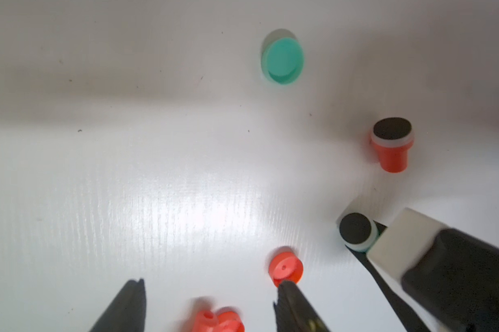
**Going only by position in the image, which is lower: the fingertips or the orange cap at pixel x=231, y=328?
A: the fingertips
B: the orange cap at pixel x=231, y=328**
B

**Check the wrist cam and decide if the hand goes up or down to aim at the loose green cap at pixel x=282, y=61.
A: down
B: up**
B

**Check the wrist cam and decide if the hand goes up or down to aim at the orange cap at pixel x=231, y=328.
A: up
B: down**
B

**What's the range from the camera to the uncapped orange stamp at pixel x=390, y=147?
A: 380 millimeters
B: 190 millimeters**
B

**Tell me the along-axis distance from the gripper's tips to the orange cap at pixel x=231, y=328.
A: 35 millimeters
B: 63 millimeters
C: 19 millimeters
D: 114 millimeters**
B

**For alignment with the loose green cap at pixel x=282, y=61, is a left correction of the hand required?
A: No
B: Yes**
A

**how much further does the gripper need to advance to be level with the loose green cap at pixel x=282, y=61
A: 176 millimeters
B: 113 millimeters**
B

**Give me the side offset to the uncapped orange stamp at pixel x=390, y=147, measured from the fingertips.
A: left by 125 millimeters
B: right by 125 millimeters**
B

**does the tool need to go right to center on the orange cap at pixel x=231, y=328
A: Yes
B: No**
A

